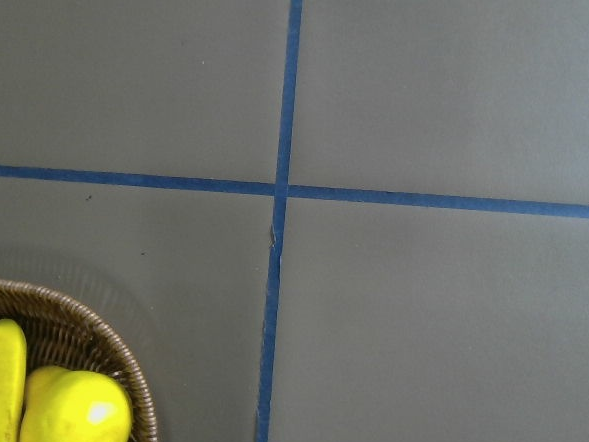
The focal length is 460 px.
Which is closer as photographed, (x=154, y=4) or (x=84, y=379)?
(x=84, y=379)

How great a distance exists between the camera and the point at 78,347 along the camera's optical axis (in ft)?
1.219

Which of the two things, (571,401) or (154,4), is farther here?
(154,4)

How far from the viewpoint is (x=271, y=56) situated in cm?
37.8

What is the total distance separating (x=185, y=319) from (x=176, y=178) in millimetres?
115

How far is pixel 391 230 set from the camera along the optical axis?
1.208 ft

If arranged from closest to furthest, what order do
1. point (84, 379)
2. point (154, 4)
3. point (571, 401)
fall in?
point (84, 379)
point (571, 401)
point (154, 4)

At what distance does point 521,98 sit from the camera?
1.195 feet

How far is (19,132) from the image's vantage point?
390 millimetres

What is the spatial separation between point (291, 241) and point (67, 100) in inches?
8.73

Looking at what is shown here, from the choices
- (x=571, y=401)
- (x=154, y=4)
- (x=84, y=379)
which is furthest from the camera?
(x=154, y=4)

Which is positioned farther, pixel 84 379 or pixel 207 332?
pixel 207 332

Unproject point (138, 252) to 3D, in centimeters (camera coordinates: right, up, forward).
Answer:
(-12.7, -2.6, 38.0)

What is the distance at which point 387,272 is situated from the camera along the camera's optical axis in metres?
0.367

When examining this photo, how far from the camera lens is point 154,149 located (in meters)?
0.382

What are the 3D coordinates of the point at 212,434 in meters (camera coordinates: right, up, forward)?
(-0.065, -0.170, 0.372)

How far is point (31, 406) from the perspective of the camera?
31.6cm

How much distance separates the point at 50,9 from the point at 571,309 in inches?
19.37

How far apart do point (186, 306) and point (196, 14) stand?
0.791 ft

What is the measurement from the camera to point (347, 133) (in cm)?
37.2

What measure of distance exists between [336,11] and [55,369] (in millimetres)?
354

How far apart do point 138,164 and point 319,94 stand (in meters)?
0.159

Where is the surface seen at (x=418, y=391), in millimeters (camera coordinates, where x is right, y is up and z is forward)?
(97, -134, 363)
